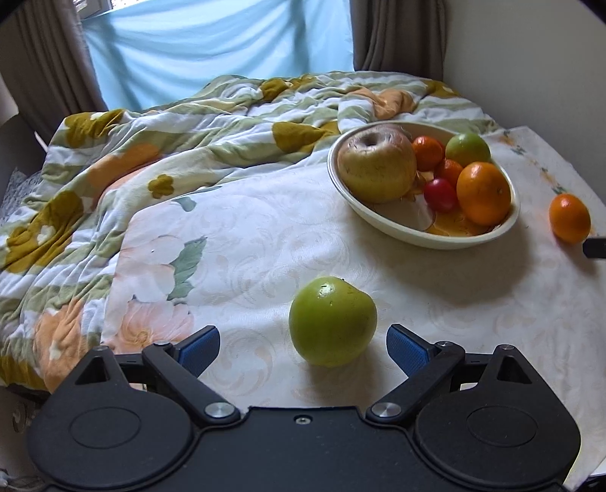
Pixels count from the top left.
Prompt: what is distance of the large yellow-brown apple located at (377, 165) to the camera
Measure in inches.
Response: The camera is 8.1 in from the large yellow-brown apple located at (377, 165).

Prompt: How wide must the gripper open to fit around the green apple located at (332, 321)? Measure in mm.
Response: Looks like 52 mm.

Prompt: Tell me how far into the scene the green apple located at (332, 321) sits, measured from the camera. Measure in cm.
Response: Approximately 14.8 cm.

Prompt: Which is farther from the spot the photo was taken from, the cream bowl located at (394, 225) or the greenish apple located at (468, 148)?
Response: The greenish apple is further away.

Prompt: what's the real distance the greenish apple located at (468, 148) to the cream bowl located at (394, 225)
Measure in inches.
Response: They're about 5.5 in apart.

